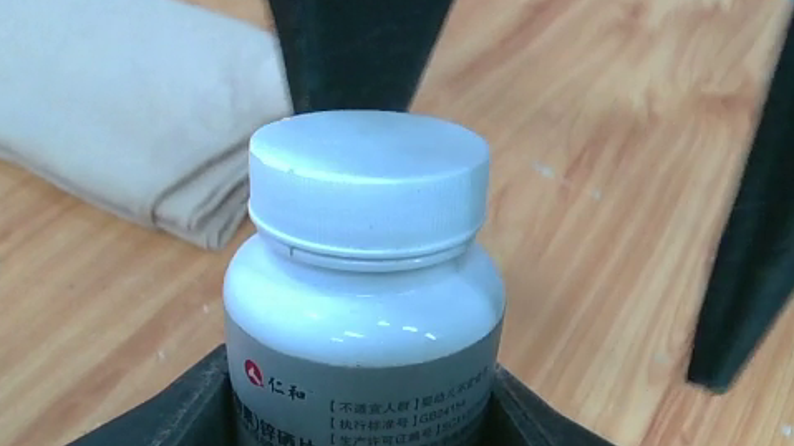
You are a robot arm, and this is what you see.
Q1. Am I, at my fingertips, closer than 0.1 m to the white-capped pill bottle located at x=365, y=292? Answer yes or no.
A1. Yes

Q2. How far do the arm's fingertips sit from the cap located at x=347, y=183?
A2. 6.9 cm

